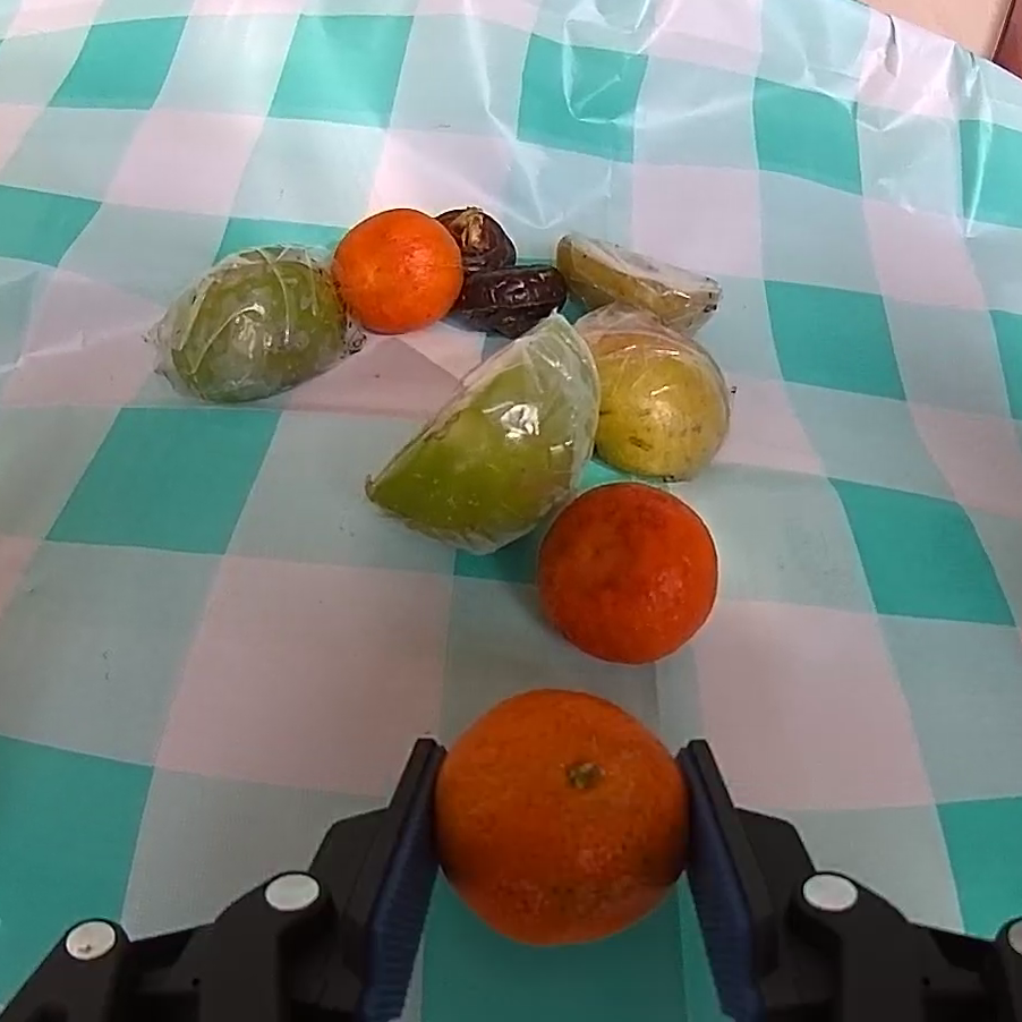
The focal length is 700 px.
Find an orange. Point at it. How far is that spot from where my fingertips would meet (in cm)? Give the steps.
Where the fingertips would meet: pixel (564, 772), depth ≈ 13.1 cm
Orange: pixel (558, 794), depth ≈ 9.5 cm
Ahead = object depth − fingertip depth = 9.5 − 13.1 = -3.6 cm
Right of the fingertips ≈ -0.1 cm
Down from the fingertips ≈ -0.6 cm
Distance = √(ahead² + right² + down²) = √((-3.6)² + (-0.1)² + (-0.6)²) = 3.7 cm
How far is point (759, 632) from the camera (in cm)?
16.7
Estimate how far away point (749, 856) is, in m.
0.084
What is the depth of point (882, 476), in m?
0.221
